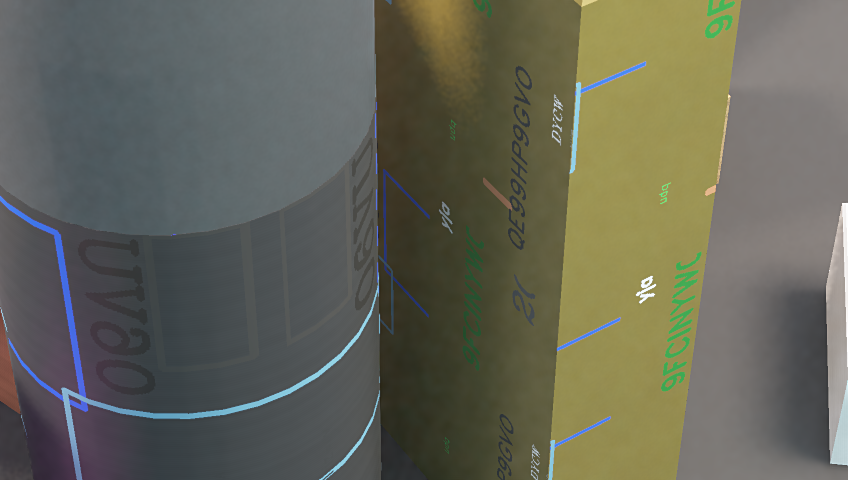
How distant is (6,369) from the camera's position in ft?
1.710

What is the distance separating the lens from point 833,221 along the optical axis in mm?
586

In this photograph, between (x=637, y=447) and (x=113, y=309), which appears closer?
(x=113, y=309)

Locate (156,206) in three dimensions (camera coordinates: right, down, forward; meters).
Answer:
(-0.046, -0.006, 0.357)

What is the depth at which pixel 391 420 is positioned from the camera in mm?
522

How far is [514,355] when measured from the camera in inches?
17.54

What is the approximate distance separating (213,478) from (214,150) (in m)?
0.084

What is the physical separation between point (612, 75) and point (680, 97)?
2.2 cm

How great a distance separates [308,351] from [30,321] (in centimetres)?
5.2

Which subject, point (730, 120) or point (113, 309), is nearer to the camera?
point (113, 309)

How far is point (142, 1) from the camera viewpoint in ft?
1.093

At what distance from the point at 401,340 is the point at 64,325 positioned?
0.127 metres

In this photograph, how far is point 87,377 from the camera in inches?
15.42

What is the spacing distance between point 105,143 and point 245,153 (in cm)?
2.4

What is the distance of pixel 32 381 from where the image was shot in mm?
408

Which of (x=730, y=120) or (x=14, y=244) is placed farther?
(x=730, y=120)

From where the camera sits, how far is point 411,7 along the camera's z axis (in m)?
0.424

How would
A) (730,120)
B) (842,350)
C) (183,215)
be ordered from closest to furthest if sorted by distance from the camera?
(183,215) → (842,350) → (730,120)

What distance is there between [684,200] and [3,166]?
13.8cm

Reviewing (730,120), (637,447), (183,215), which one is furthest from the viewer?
(730,120)

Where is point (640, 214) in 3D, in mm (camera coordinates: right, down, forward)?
(43, -5, 415)

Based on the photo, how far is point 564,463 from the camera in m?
0.455

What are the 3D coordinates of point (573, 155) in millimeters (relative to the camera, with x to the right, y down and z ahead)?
(28, -16, 391)
